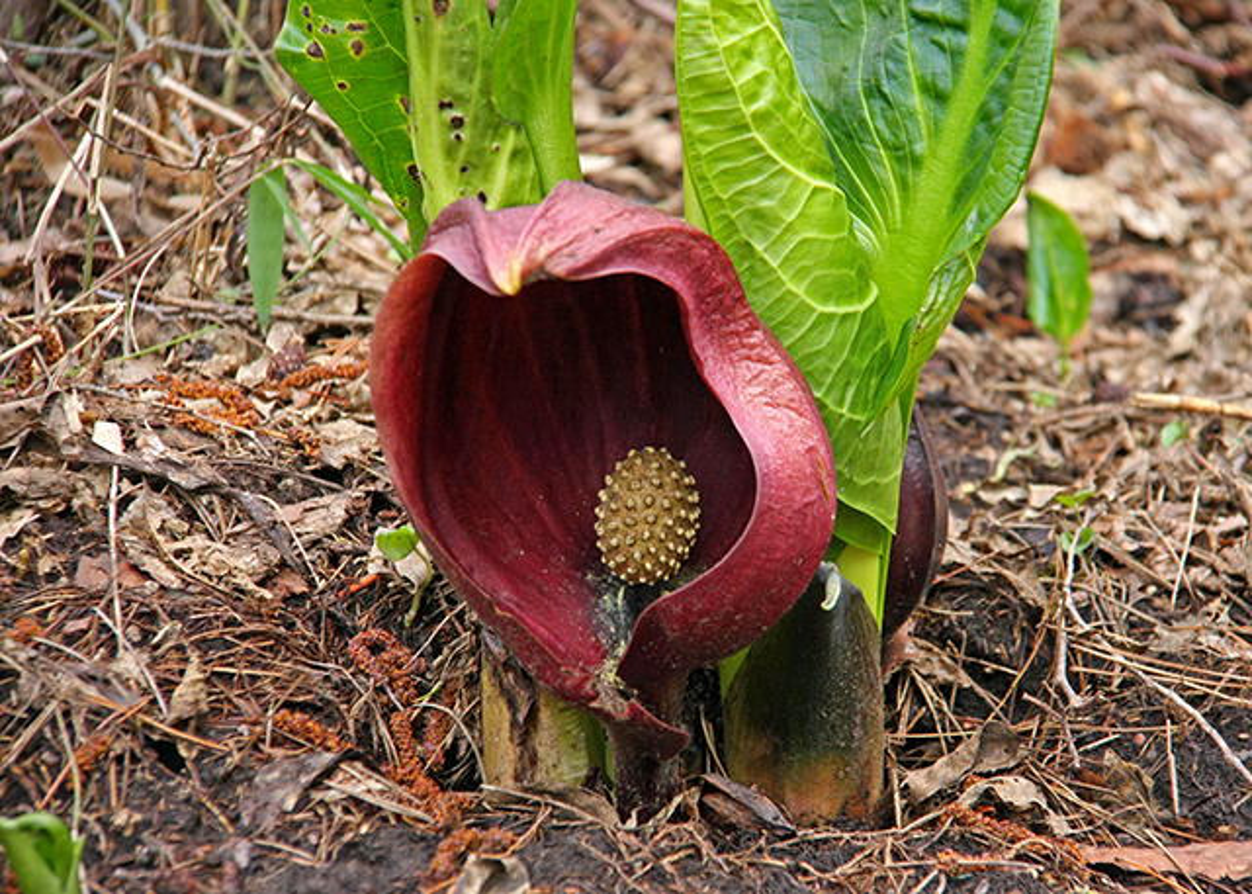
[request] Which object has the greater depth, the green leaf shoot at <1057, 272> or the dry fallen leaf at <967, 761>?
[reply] The green leaf shoot.
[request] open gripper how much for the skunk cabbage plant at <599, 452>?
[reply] 2.5 inches.
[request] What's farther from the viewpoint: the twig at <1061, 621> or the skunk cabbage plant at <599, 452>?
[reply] The twig.
